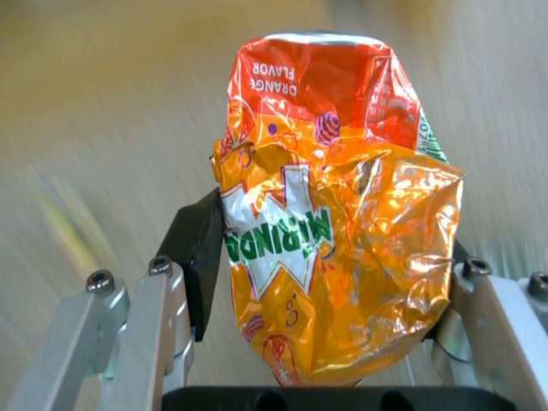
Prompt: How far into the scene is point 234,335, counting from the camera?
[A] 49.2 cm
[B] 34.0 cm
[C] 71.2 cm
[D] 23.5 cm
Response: D

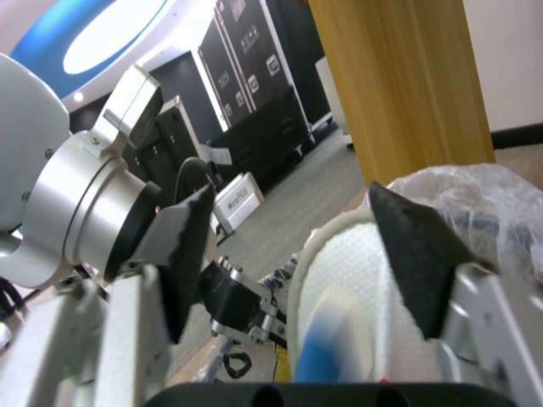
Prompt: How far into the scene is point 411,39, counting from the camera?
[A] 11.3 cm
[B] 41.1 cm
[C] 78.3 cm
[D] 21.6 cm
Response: B

